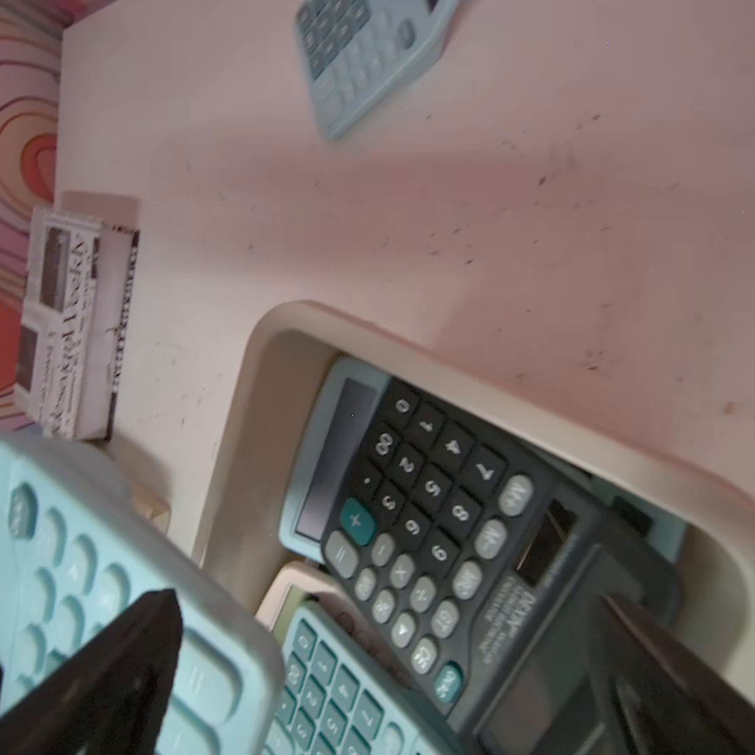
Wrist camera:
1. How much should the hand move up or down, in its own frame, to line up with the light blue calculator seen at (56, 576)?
For the arm to point straight at the light blue calculator seen at (56, 576), its up/down shift in gripper coordinates is 2cm down.
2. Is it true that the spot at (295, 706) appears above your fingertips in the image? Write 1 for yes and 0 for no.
0.
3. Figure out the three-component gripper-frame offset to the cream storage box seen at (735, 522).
9cm right, 0cm up and 2cm forward in the hand's frame.
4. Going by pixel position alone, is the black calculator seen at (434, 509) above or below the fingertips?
In the shot, the black calculator seen at (434, 509) is above the fingertips.
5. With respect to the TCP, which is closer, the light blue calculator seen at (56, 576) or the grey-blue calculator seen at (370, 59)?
Closer one's the light blue calculator.
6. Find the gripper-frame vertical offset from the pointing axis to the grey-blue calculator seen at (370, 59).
The TCP, moving up or down in the gripper frame to center on the grey-blue calculator seen at (370, 59), needs to go 15cm up.
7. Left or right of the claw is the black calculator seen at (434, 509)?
Hmm, right.
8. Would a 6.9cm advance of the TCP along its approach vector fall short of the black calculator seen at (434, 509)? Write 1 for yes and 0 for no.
1
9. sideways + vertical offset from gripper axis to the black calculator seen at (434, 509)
In gripper coordinates, pointing the fingers straight at the black calculator seen at (434, 509) calls for a shift of 2cm right and 5cm down.
